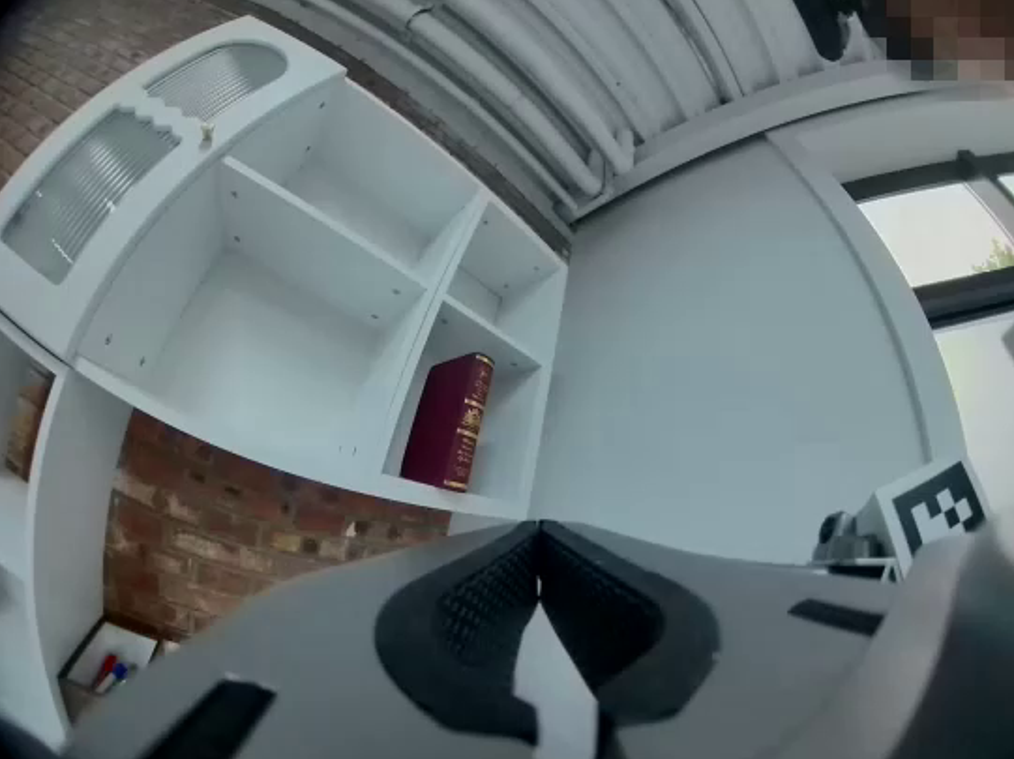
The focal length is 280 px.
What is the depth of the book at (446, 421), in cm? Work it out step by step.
True span ≈ 21.7 cm
Endpoints: (433, 485), (460, 356)
Span in pixels = √((460 - 433)² + (485 - 356)²) = 132 px
Distance from the camera = focal length · true span / span in pixels = 280 · 21.7 / 132 = 46.0 cm
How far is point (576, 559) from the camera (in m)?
0.083
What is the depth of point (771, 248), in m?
0.707
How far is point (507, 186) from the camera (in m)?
1.116
